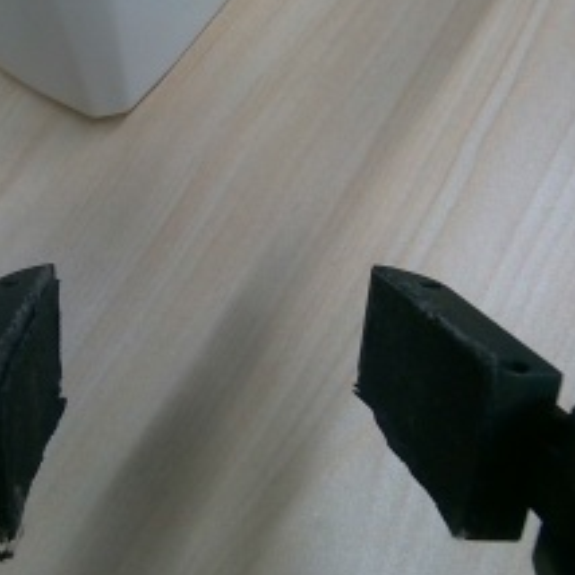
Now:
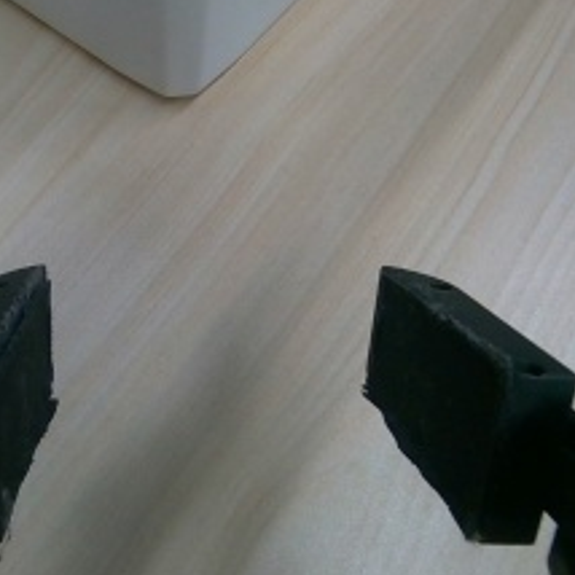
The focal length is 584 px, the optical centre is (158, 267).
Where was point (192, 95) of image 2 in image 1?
[123, 112]
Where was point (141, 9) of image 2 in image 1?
[43, 31]
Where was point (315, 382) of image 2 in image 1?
[276, 432]
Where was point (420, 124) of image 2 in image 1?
[382, 125]
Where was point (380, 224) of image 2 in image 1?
[341, 244]
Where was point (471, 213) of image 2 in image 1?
[442, 224]
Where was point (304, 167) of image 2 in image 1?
[255, 185]
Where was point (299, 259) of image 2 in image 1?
[253, 292]
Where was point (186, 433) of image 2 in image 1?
[138, 500]
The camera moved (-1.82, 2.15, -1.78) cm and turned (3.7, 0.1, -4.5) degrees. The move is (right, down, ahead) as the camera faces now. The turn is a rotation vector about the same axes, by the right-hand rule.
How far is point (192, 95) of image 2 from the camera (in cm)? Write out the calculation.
Match in image 1: (123, 112)
Lens distortion: small
With the camera's turn undone = (123, 112) rotated by (-3.7, -0.1, 4.5) degrees = (133, 149)
Shift in x = 133 − 192 = -59 px
Pixels from centre = 133 − 158 = -25 px
Depth = (focal length × move right − pixels from centre × move ahead) / shift = (584 × (-1.82) − (-25) × (-1.78)) / (-59) = (-1062.88 − 44.5) / (-59) = -1107.38 / (-59) = 18.8 cm
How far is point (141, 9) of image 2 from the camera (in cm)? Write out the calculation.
Match in image 1: (43, 31)
Lens distortion: small
With the camera's turn undone = (43, 31) rotated by (-3.7, -0.1, 4.5) degrees = (62, 66)
Shift in x = 62 − 141 = -79 px
Pixels from centre = 62 − 158 = -96 px
Depth = (focal length × move right − pixels from centre × move ahead) / shift = (584 × (-1.82) − (-96) × (-1.78)) / (-79) = (-1062.88 − 170.88) / (-79) = -1233.76 / (-79) = 15.6 cm
